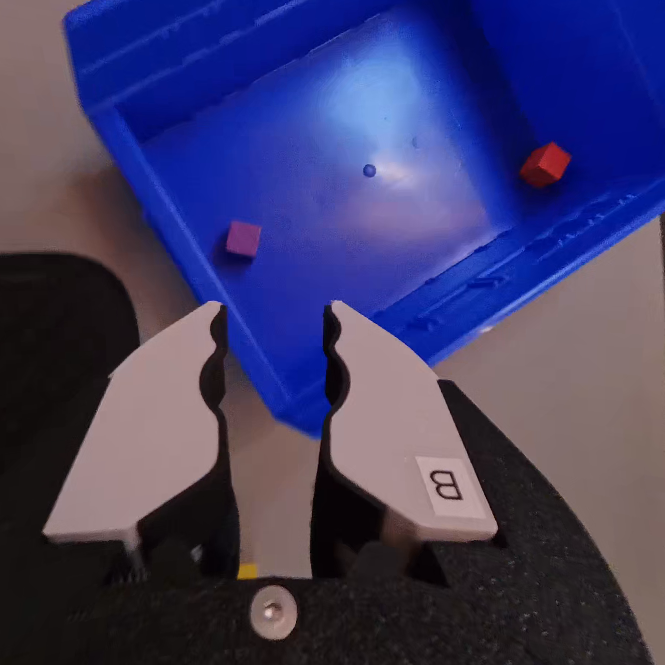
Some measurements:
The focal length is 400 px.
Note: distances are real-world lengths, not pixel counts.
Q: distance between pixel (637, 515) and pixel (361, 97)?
0.406 metres.
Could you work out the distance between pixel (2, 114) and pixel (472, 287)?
0.316 metres.
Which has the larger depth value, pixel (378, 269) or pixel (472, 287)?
Pixel (378, 269).
